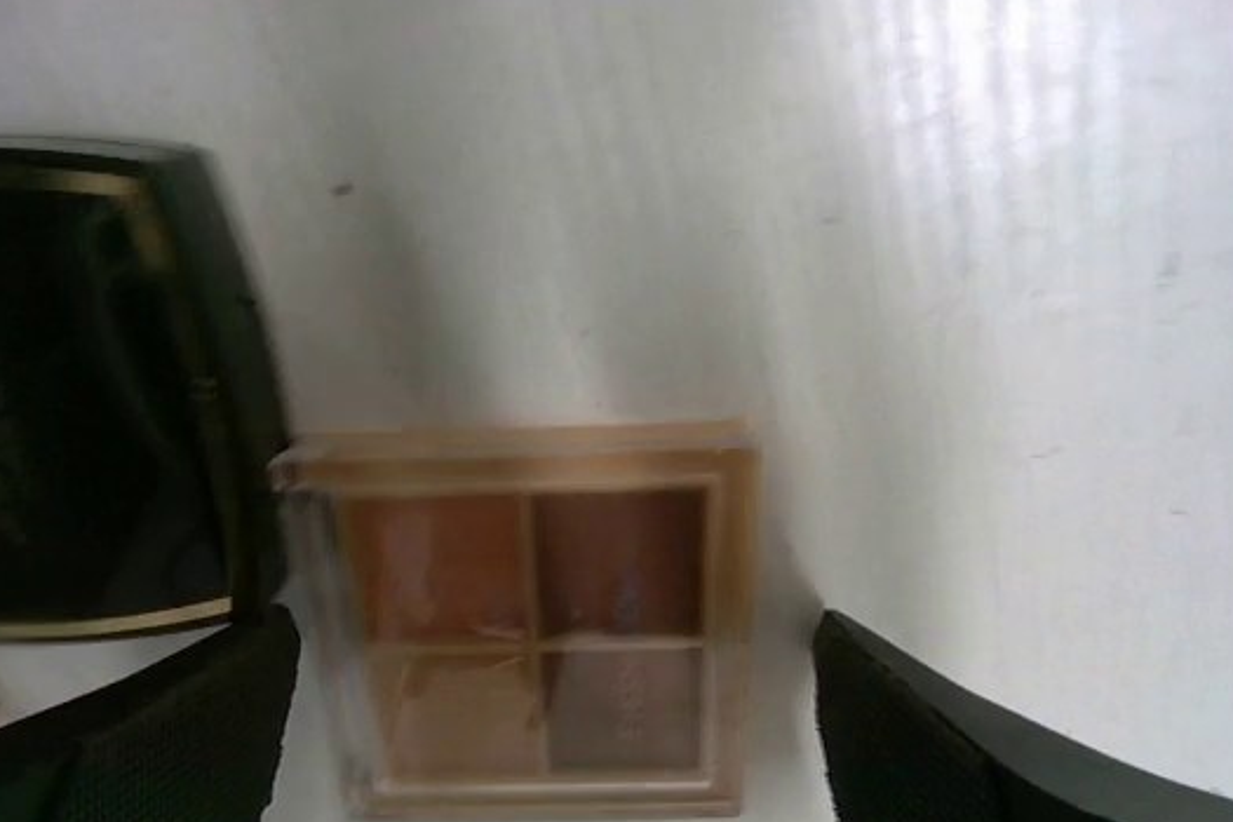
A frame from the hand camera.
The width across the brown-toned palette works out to 65 mm.
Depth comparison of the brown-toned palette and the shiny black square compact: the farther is the brown-toned palette.
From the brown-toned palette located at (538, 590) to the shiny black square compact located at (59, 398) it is 69 mm.
